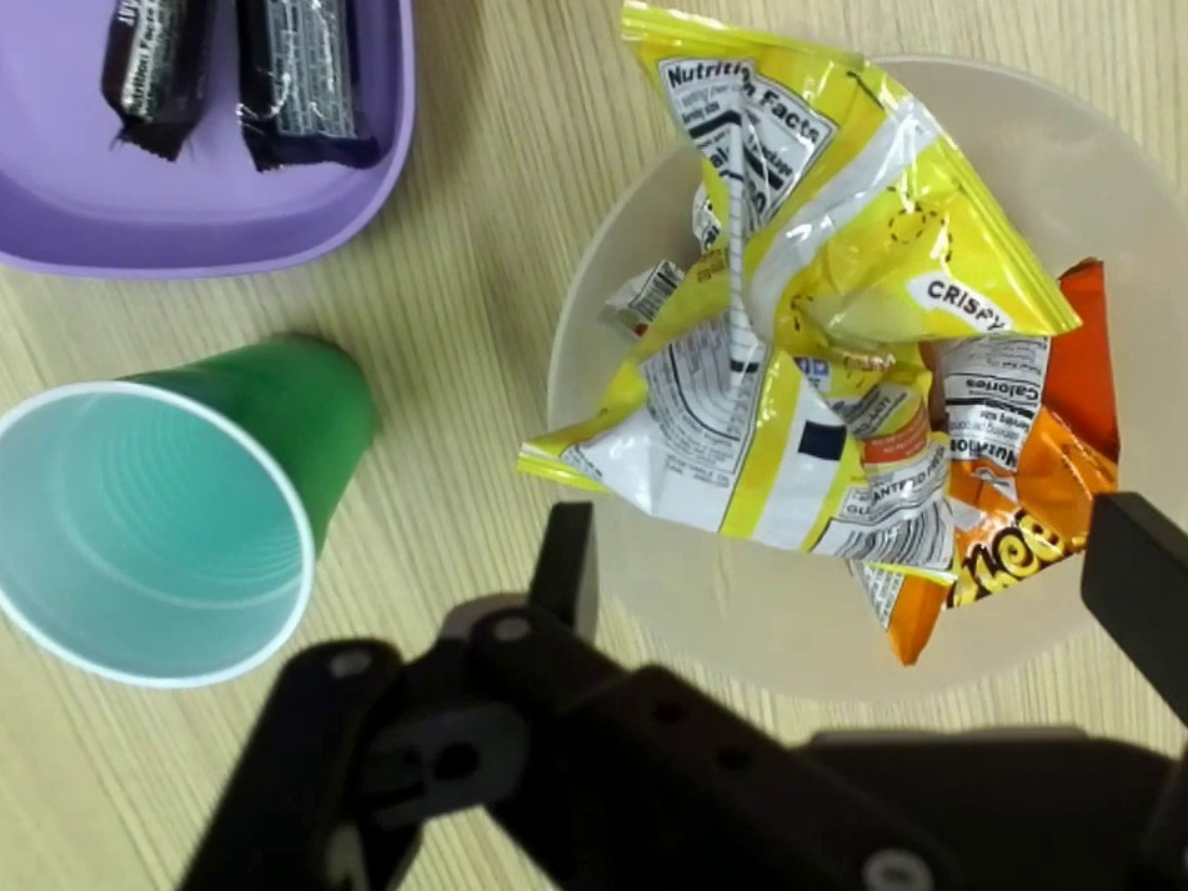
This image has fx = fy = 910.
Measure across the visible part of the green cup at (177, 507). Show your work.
True size ≈ 9.1 cm
Edge pixels: (148, 373), (216, 681)
Size in the image = √((216 − 148)² + (681 − 373)²) = 315 px
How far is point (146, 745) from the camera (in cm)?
41.0
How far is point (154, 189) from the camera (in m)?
0.325
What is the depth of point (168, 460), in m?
0.313
